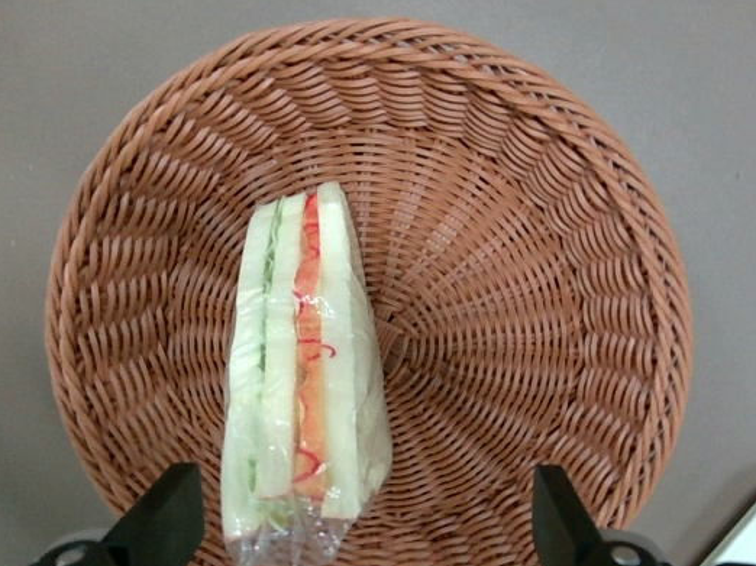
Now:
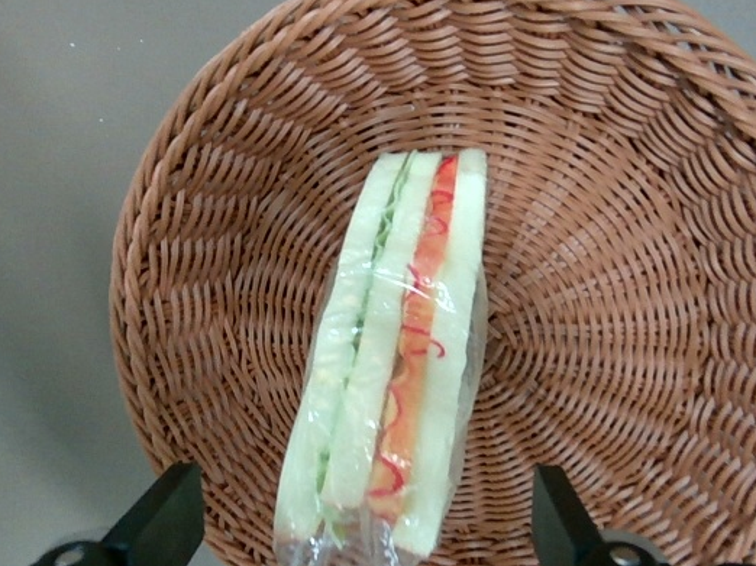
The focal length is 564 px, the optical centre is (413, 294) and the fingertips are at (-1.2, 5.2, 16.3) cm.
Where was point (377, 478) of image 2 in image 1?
[298, 467]
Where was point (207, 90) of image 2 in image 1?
[91, 193]
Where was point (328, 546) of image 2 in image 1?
[268, 533]
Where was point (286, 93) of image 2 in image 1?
[161, 178]
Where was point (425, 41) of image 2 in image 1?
[263, 106]
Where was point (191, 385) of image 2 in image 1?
[150, 451]
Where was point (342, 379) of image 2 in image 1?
[254, 396]
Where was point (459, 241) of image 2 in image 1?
[329, 259]
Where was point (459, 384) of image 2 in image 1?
[352, 373]
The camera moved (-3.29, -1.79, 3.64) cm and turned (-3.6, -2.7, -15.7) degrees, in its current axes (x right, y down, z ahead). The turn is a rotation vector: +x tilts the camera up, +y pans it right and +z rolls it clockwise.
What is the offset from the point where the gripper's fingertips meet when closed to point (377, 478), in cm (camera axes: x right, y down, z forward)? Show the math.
Match in image 1: (298, 467)
Lens distortion: small
Without the rotation = (298, 467) rotated by (3.6, 2.7, 15.7) degrees = (290, 395)
Shift in x = 290 - 377 = -87 px
Pixels from centre = 290 - 413 = -123 px
Depth = (focal length * move right - pixels from centre * move ahead) / shift = (564 * (-3.29) - (-123) * 3.64) / (-87) = (-1855.56 - (-447.72)) / (-87) = -1407.84 / (-87) = 16.2 cm
Right of the camera = (x - centre x) * depth / focal length = (377 - 413) * 16.2 / 564 = -1.0 cm
Down from the camera = (y - centre y) * depth / focal length = (478 - 294) * 16.2 / 564 = 5.3 cm
Offset = (right, down, depth) - fingertips = (-1.0, 5.3, 16.2) - (-1.2, 5.2, 16.3) = (0.2, 0.1, -0.1) cm
If I closed now, would that point be between the fingertips? yes
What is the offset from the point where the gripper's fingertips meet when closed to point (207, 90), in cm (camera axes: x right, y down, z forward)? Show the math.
Match in image 1: (91, 193)
Lens distortion: small
Without the rotation = (91, 193) rotated by (3.6, 2.7, 15.7) degrees = (163, 79)
Shift in x = 163 - 207 = -44 px
Pixels from centre = 163 - 413 = -250 px
Depth = (focal length * move right - pixels from centre * move ahead) / shift = (564 * (-3.29) - (-250) * 3.64) / (-44) = (-1855.56 - (-910)) / (-44) = -945.56 / (-44) = 21.5 cm
Right of the camera = (x - centre x) * depth / focal length = (207 - 413) * 21.5 / 564 = -7.9 cm
Down from the camera = (y - centre y) * depth / focal length = (90 - 294) * 21.5 / 564 = -7.8 cm
Offset = (right, down, depth) - fingertips = (-7.9, -7.8, 21.5) - (-1.2, 5.2, 16.3) = (-6.7, -13.0, 5.2) cm
If I closed now, would that point be between the fingertips? no
